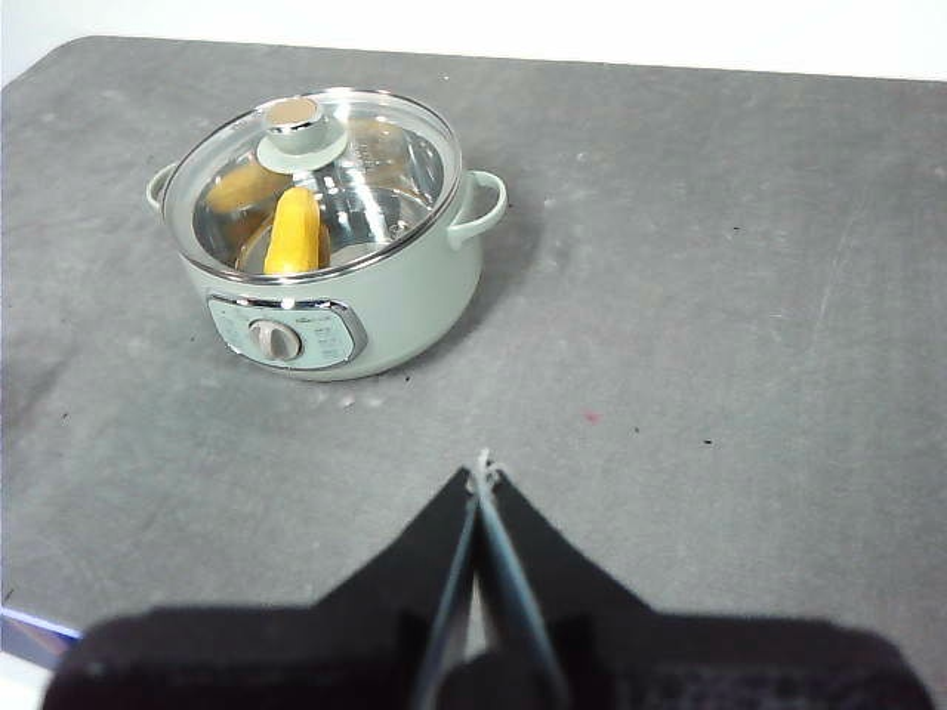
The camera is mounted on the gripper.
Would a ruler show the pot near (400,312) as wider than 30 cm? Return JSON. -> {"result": false}
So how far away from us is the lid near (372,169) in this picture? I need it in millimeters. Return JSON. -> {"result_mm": 595}
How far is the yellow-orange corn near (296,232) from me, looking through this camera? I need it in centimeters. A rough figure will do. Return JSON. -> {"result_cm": 56}
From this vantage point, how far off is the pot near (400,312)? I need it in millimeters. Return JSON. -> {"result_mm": 509}
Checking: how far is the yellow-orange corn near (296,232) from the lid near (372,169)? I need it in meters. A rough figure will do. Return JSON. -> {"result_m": 0.09}
